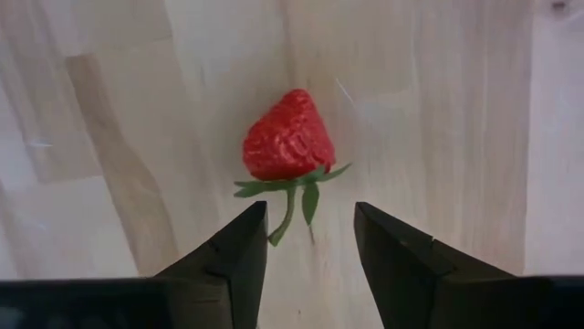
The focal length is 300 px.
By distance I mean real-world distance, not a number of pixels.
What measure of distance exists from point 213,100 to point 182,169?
0.034 metres

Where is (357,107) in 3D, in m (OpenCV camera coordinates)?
(0.028, -0.023, 0.124)

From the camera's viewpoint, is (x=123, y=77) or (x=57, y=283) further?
(x=123, y=77)

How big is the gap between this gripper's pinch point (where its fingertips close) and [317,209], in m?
0.027

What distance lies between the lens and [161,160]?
0.130 meters

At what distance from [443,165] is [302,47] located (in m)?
0.080

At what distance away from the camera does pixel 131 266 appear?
0.145 m

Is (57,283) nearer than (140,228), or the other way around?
(57,283)

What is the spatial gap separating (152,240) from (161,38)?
90 mm

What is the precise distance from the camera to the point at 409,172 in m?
0.132

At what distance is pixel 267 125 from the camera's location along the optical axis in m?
0.108

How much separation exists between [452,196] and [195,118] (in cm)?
11.9

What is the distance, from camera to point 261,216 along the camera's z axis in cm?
9.3

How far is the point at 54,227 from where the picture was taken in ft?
0.456

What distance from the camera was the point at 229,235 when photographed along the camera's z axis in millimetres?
78

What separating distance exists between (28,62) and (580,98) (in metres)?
0.227

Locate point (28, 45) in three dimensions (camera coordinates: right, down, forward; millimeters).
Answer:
(-104, -47, 117)

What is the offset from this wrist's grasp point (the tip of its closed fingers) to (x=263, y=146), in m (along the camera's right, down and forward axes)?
(-0.020, -0.024, -0.004)

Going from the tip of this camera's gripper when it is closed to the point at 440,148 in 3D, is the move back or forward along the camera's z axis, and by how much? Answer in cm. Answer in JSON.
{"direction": "forward", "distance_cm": 2.0}

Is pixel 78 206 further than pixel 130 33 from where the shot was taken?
Yes

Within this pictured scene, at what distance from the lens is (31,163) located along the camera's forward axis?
0.130 metres

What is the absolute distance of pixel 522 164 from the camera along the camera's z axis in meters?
0.131

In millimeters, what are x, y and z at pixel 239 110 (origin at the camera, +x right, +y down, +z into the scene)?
(-21, -22, 123)

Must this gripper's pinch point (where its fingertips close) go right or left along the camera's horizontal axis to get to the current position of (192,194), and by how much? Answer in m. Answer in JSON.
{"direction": "left", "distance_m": 0.054}

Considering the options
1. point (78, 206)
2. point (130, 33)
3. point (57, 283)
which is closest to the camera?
point (57, 283)

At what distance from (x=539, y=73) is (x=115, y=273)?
211mm

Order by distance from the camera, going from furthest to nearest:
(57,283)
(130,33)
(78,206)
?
(78,206) → (130,33) → (57,283)
